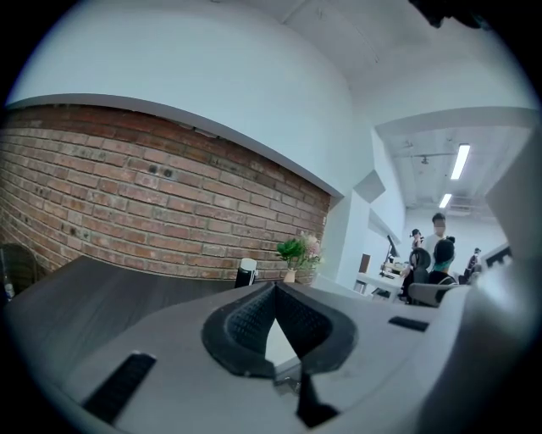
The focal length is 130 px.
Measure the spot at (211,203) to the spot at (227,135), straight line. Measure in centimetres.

Roughly 31.5 cm in a straight line.

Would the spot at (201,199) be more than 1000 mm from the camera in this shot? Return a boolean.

false

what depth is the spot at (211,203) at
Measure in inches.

It's roughly 21.7 in from the lens.

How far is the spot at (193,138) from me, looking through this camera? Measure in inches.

Somewhere near 18.7 in.

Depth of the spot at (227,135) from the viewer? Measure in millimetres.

487 mm, roughly.

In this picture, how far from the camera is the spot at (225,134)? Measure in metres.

About 0.481 m.

